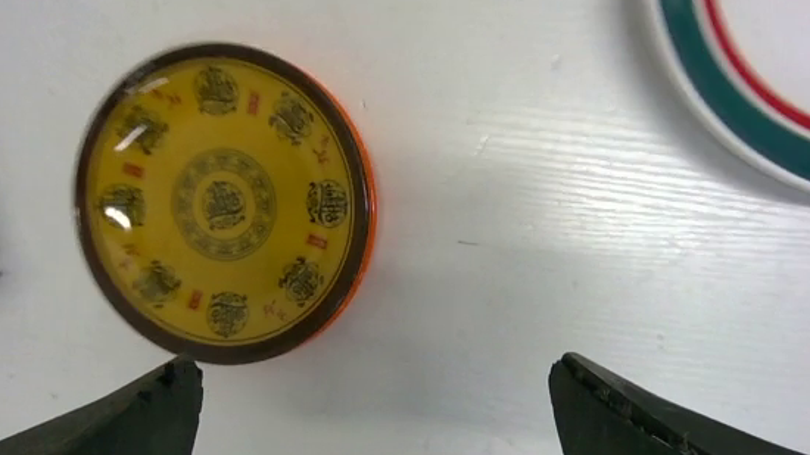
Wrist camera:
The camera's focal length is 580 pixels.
Which lateral direction should the end effector move to get clear of the yellow plate seen at (223,202)?
(1) left (2) right
(2) right
Name the horizontal direction in the image that the white plate seen at (757,52) should be moved to align with the gripper.
(1) left (2) right
(1) left
To head to the white plate seen at (757,52), should the yellow plate seen at (223,202) move down or up in the image?
(1) up (2) down
(1) up
